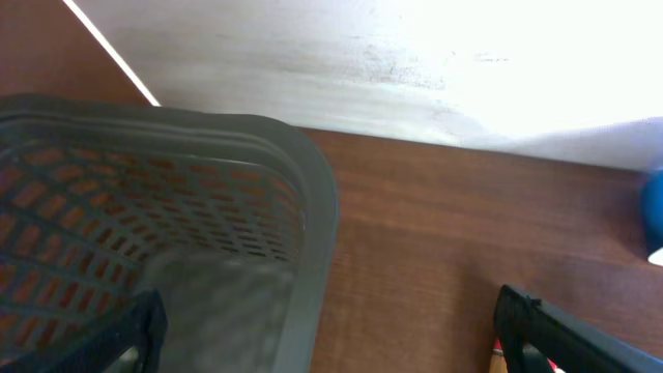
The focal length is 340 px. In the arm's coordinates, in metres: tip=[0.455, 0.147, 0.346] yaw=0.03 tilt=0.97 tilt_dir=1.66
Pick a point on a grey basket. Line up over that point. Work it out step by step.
Grey basket: at (176, 201)
Where the gripper would land: (354, 359)
Error right in the image: about -0.165 m
Error up in the image: about 0.129 m
Image right, in the arm's axes = (cos(yaw), sin(yaw)) = (cos(0.03), sin(0.03)) = (1.000, 0.030)
Image up, in the arm's axes = (-sin(yaw), cos(yaw)) = (-0.030, 1.000)
Move = error right * image right + error up * image up = -0.165 * (1.000, 0.030) + 0.129 * (-0.030, 1.000) = (-0.169, 0.124) m
Target = tip + move = (0.455, 0.147) + (-0.169, 0.124) = (0.286, 0.271) m
Distance to move = sqrt((-0.169)^2 + 0.124^2) = 0.210 m
Lined up already (within 0.02 m)? 0.210 >= 0.02, so no
